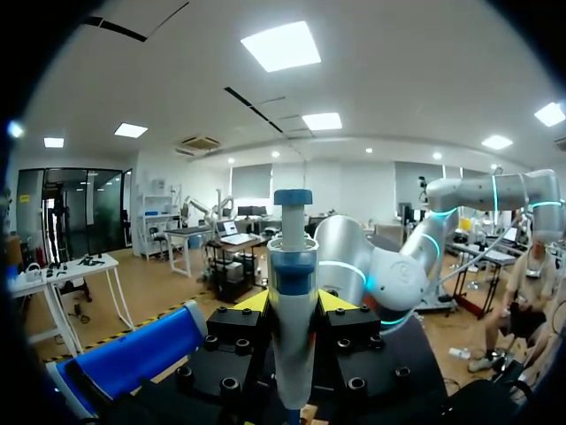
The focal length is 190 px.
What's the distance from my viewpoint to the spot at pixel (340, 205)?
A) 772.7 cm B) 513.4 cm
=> B
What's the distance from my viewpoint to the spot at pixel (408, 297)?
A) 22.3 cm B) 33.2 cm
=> A
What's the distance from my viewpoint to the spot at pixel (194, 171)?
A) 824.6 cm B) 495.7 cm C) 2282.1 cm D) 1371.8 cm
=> B
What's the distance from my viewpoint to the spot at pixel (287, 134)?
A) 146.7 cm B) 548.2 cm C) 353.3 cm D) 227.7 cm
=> C
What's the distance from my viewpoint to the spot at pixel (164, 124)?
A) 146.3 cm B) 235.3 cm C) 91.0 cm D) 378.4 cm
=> B
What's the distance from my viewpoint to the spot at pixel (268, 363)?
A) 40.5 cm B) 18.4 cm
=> A
